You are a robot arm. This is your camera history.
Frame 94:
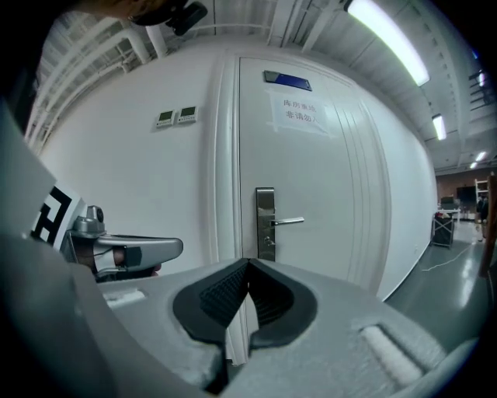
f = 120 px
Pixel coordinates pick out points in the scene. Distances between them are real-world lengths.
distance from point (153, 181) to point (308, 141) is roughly 66.3 centimetres
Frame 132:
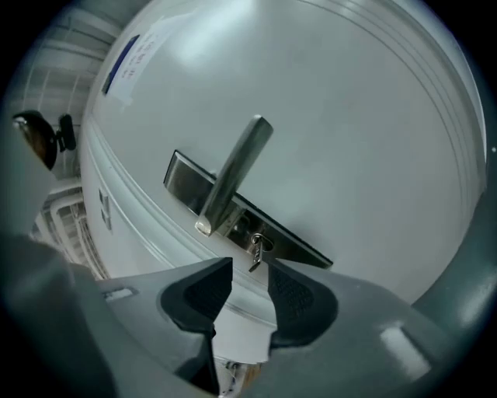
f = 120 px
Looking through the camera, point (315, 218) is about 15.1 centimetres away.
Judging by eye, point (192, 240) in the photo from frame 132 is 20.9 centimetres from the camera.
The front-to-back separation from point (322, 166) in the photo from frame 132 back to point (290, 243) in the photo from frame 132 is 3.7 centimetres.
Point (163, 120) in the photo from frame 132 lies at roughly 16.0 centimetres from the camera.
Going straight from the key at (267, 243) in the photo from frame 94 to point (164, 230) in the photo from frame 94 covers 39.7 centimetres.
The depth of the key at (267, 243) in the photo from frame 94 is 41.8 centimetres.
